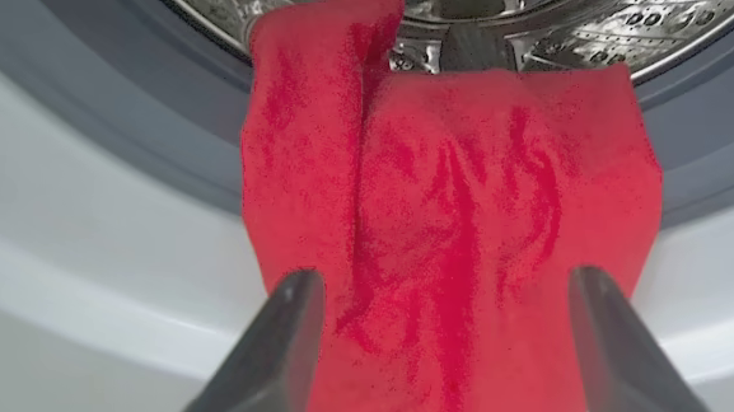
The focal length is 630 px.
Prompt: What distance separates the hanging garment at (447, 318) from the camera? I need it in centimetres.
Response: 22.6

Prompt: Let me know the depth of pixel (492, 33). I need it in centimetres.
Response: 56.0

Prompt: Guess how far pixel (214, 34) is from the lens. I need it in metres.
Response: 0.291

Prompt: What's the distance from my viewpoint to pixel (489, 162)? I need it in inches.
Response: 8.6

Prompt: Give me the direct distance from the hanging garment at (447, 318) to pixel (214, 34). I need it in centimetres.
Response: 16.3

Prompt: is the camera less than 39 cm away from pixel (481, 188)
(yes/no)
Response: Yes.

